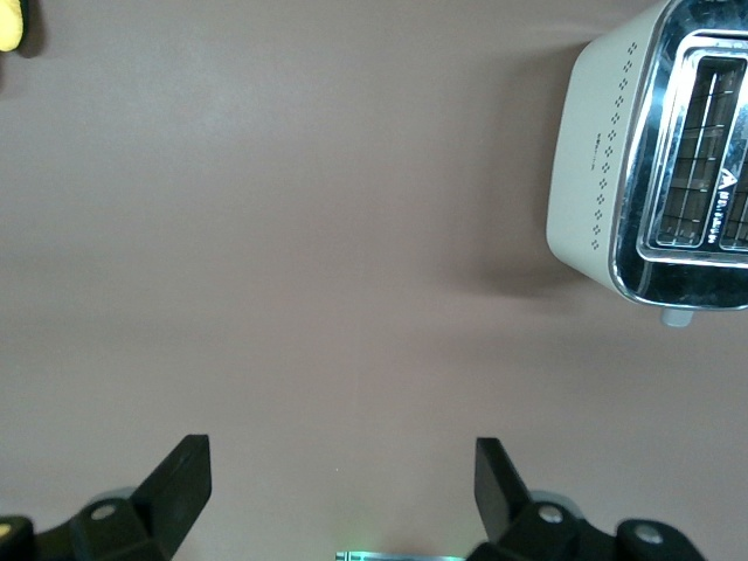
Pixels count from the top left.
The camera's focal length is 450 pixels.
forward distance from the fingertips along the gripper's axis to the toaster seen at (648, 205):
201 mm.
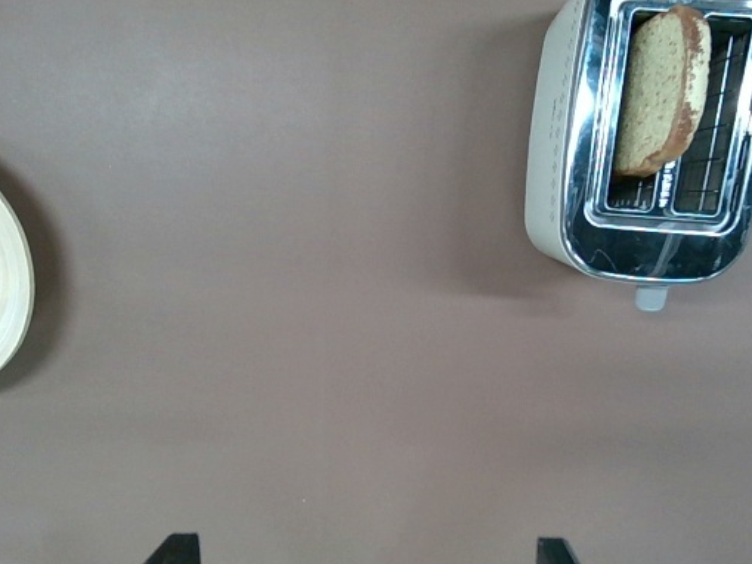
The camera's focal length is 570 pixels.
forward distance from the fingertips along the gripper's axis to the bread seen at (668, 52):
252 mm.
